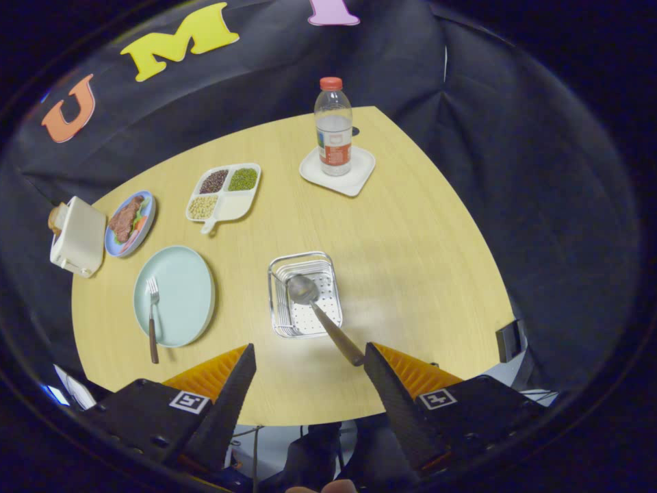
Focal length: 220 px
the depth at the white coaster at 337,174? The white coaster at 337,174 appears at a camera distance of 40.9 centimetres.
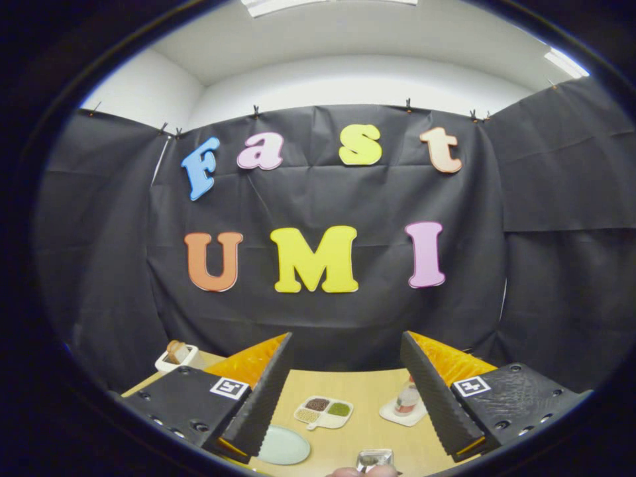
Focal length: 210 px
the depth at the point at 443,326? The point at 443,326 appears at a camera distance of 75.1 centimetres.
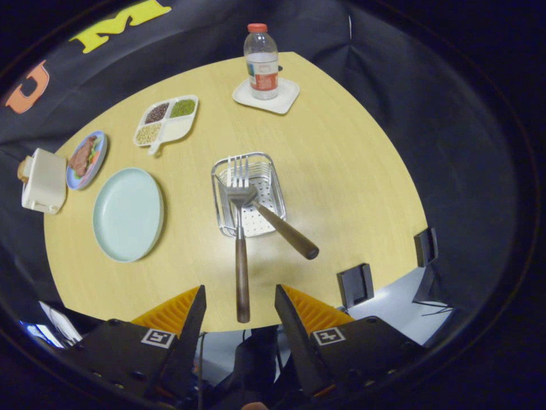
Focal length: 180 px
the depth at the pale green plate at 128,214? The pale green plate at 128,214 appears at a camera distance of 27.9 centimetres.
